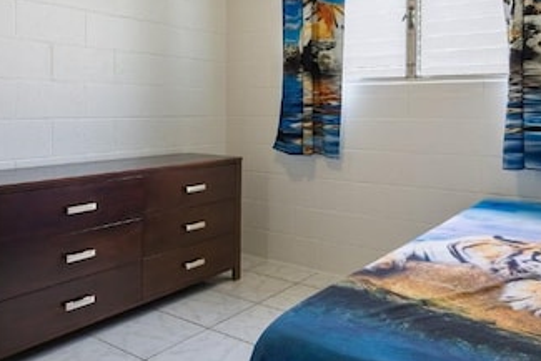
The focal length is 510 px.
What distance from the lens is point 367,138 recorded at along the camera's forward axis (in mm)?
3188

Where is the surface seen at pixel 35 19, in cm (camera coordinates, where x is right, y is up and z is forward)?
(-125, 86, 256)

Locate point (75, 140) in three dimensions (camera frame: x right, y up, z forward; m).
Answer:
(-1.11, 0.23, 2.84)

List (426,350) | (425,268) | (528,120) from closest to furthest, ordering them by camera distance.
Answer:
(426,350) < (425,268) < (528,120)

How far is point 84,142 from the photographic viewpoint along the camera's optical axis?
2885 mm

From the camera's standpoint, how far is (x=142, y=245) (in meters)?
2.69

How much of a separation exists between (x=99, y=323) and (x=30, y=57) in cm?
142

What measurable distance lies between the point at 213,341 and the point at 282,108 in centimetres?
158

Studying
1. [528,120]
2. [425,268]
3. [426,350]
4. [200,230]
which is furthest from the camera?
[200,230]

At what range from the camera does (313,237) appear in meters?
3.50

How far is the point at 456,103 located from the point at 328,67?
813 mm

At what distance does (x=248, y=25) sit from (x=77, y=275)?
2.11 meters

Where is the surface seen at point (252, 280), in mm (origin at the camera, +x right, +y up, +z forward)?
(-122, -619, 3340)

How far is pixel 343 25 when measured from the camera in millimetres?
3154

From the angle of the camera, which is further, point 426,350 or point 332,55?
point 332,55

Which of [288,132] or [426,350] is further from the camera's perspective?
[288,132]

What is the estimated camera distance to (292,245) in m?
3.61

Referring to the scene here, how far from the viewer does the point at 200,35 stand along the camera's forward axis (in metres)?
3.55

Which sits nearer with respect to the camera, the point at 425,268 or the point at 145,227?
the point at 425,268

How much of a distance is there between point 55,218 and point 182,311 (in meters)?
0.92

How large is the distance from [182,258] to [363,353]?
1927 millimetres

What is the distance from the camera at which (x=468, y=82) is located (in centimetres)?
279

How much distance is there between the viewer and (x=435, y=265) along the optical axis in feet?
5.59
